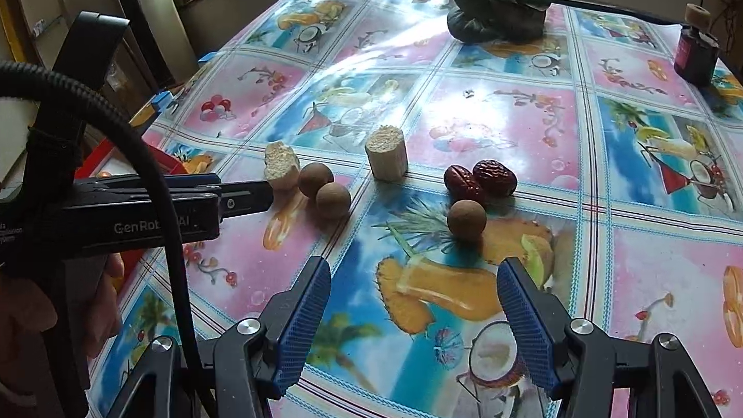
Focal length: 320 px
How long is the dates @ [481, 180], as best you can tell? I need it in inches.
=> around 1.1 in
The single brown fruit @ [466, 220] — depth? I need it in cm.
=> The camera is 16.5 cm from the single brown fruit @ [466, 220].
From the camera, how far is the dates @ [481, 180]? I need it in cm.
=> Looks like 18.7 cm.
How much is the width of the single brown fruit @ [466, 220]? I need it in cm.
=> It measures about 2.1 cm.
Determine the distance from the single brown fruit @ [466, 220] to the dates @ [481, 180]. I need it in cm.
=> ~3.3 cm
